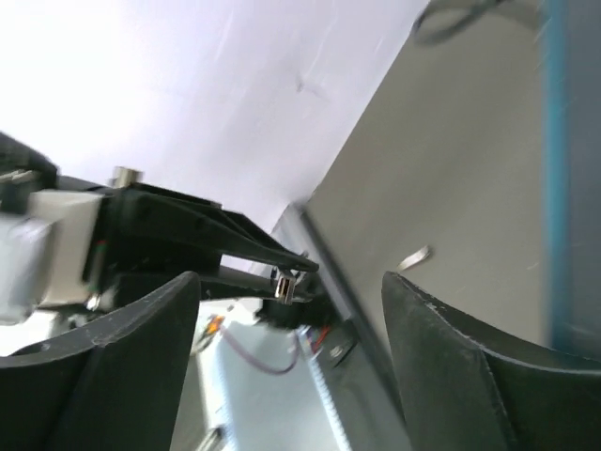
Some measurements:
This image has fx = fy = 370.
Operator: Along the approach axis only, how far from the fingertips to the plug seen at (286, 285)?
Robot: about 1.8 in
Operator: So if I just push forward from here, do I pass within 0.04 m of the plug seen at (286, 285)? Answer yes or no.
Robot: no
